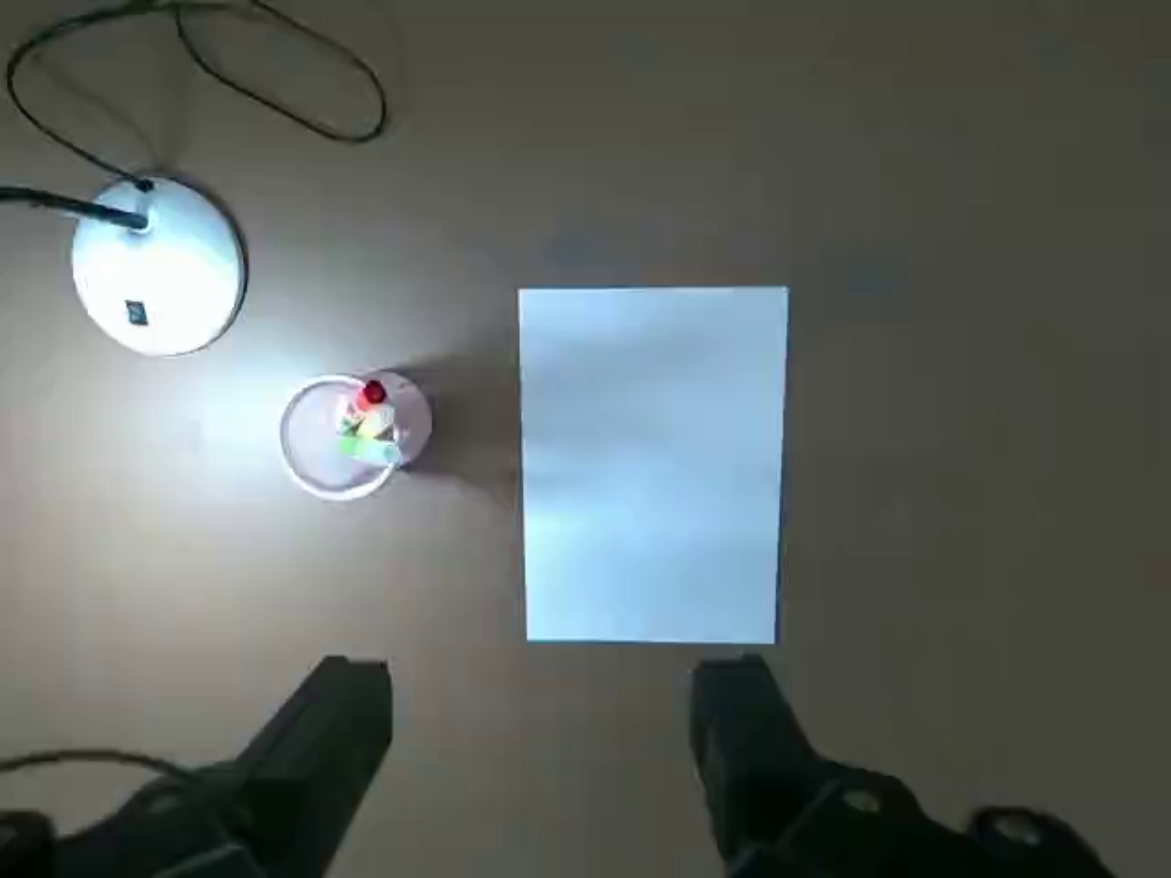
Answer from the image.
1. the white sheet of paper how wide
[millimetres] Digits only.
212
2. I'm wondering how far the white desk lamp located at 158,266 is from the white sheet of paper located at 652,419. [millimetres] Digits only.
406
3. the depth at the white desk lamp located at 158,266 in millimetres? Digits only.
546
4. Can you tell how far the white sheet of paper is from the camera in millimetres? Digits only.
576
